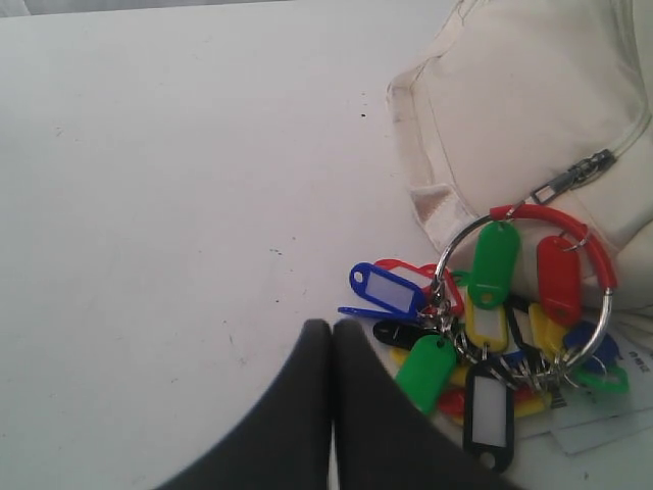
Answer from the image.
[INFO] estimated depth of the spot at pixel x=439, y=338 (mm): 254
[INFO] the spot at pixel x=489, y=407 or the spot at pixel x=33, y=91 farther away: spot at pixel x=33, y=91
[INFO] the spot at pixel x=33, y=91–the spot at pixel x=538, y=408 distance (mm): 530
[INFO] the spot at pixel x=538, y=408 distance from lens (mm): 230
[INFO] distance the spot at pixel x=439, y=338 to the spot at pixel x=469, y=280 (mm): 41
